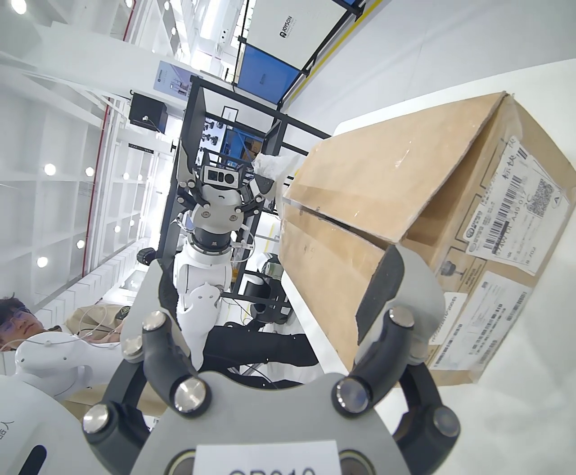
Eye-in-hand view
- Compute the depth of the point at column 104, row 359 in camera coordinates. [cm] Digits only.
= 46.1
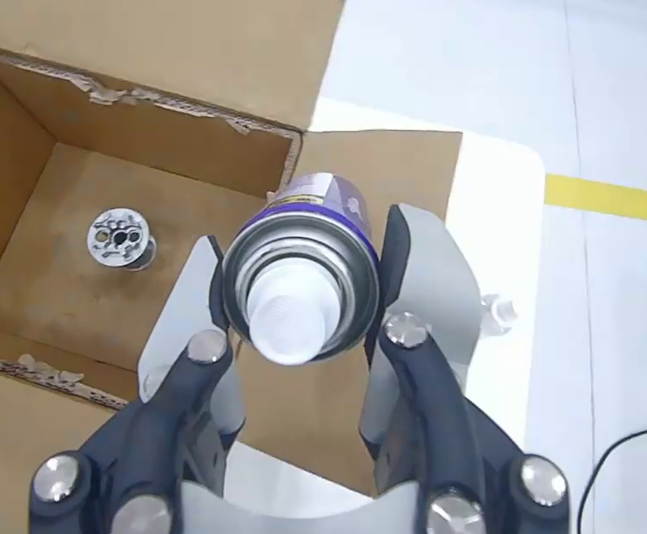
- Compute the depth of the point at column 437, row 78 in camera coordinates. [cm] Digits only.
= 123.1
